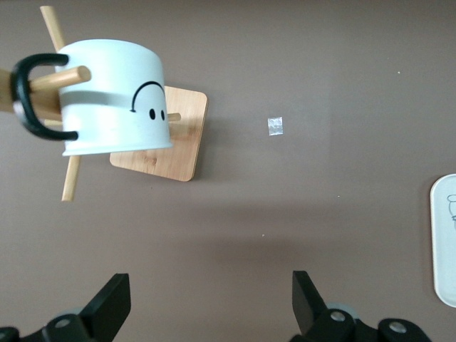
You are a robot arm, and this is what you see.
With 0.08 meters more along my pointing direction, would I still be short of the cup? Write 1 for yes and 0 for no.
0
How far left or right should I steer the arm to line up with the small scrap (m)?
0.089 meters to the right
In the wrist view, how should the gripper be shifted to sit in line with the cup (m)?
0.079 meters to the left, 0.118 meters up
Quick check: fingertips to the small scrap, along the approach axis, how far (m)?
~0.326 meters
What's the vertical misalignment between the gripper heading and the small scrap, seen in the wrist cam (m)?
0.117 meters up
